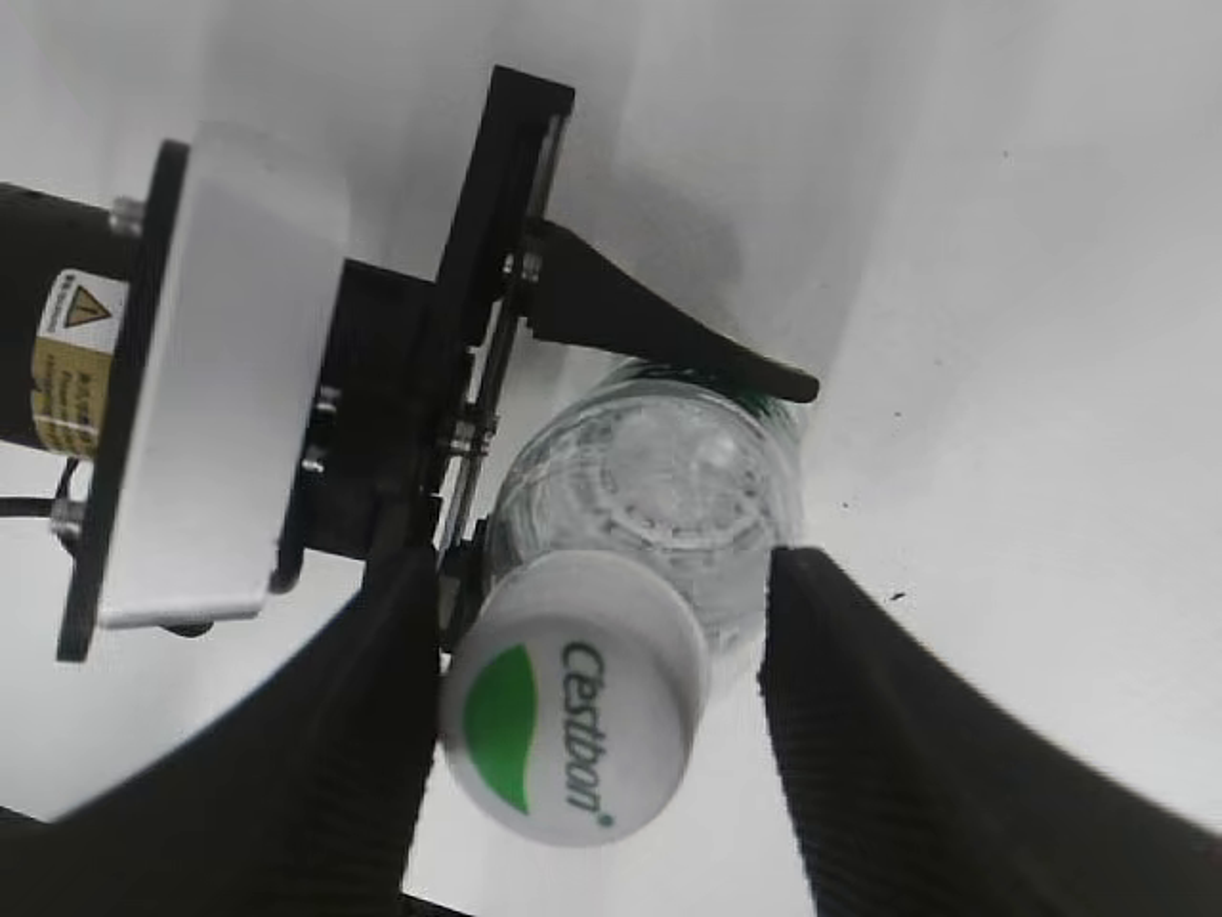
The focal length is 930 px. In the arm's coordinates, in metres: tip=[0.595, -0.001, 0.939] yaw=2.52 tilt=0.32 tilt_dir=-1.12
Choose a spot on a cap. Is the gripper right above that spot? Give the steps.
Cap: at (594, 734)
Spot straight below the gripper: (606, 620)
Offset right in the image: about 0.004 m
Offset up in the image: about -0.003 m
Image right, in the arm's axes = (cos(yaw), sin(yaw)) = (cos(2.52), sin(2.52)) = (-0.813, 0.582)
Image up, in the arm's axes = (-sin(yaw), cos(yaw)) = (-0.582, -0.813)
Move = offset right * image right + offset up * image up = 0.004 * (-0.813, 0.582) + (-0.003) * (-0.582, -0.813) = (-0.002, 0.005) m
New position = tip + move = (0.595, -0.001) + (-0.002, 0.005) = (0.593, 0.004) m
Length of the move = sqrt((-0.002)^2 + 0.005^2) = 0.005 m
Lined up (within 0.02 m)? 0.005 < 0.02, so yes
